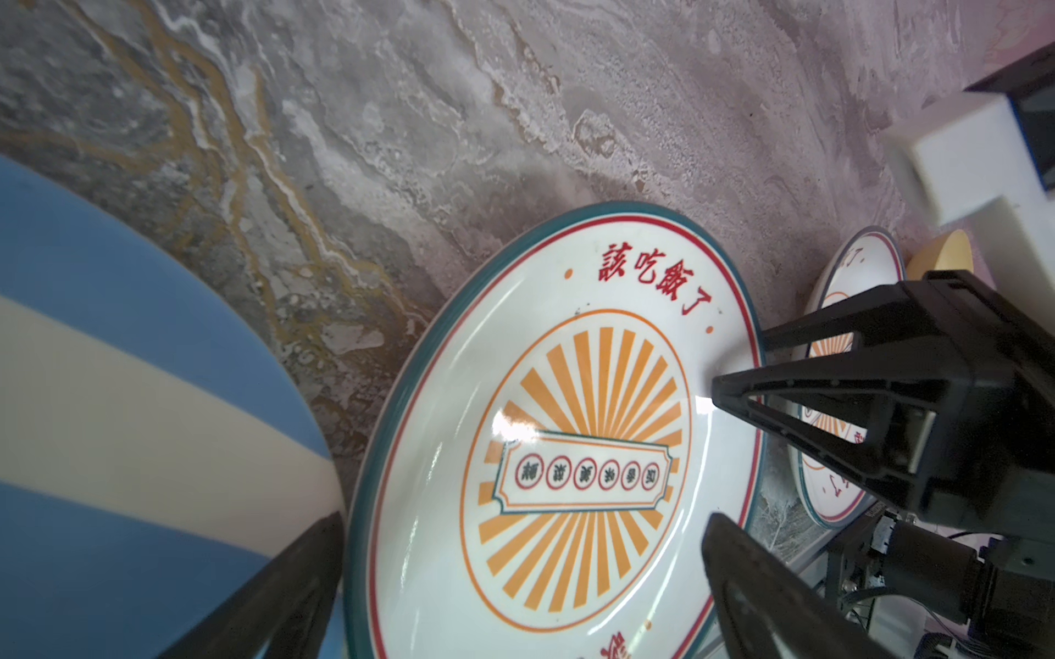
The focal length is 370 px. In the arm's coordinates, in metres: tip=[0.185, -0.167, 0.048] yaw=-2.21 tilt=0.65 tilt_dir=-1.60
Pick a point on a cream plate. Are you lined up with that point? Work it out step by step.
Cream plate: pixel (554, 456)
Where the gripper would land if lowered vertically: (468, 480)
Offset right in the picture ≈ 0.036 m
Offset up in the picture ≈ -0.002 m
Picture right, in the arm's axes = (cos(yaw), sin(yaw)) = (cos(-2.21), sin(-2.21)) = (-0.597, -0.803)
Picture up, in the arm's axes = (-sin(yaw), cos(yaw)) = (0.803, -0.597)
Move = offset right * picture right + offset up * picture up = 0.036 * (-0.597, -0.803) + (-0.002) * (0.803, -0.597) = (-0.023, -0.028) m
Target = tip + move = (0.185, -0.167) + (-0.023, -0.028) = (0.162, -0.195) m
Length of the move = sqrt((-0.023)^2 + (-0.028)^2) = 0.036 m
Lined up (within 0.02 m)? 0.036 >= 0.02, so no
